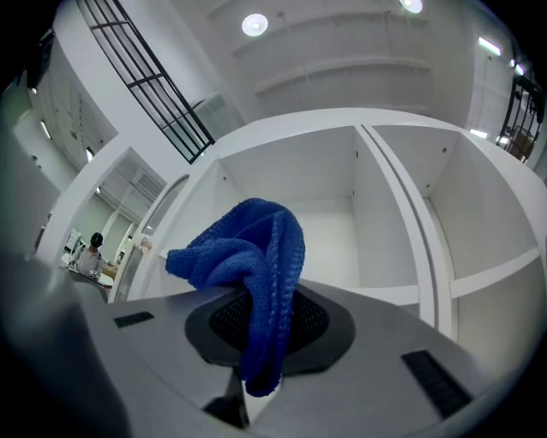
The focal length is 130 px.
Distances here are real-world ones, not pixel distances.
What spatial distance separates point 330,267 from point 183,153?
239.8 cm

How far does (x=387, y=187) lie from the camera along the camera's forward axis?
0.124 metres

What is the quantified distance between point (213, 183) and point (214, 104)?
3223mm

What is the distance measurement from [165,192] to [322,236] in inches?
22.35

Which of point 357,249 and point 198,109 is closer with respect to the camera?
point 357,249

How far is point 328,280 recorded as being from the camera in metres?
0.296

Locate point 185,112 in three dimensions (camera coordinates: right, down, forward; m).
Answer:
(-1.498, -1.793, 1.556)

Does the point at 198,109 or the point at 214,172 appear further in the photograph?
the point at 198,109

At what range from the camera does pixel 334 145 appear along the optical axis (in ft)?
0.862

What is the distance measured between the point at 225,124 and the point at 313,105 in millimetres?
2087

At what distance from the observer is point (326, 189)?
14.93 inches

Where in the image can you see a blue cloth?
[249, 255]

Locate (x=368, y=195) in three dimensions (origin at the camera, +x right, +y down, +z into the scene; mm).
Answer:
(174, -42, 204)

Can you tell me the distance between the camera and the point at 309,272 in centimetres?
32.6

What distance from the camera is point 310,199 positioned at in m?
0.433

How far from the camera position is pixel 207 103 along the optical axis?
2088mm

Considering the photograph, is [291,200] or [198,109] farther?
[198,109]

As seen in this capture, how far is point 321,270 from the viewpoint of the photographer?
316 millimetres
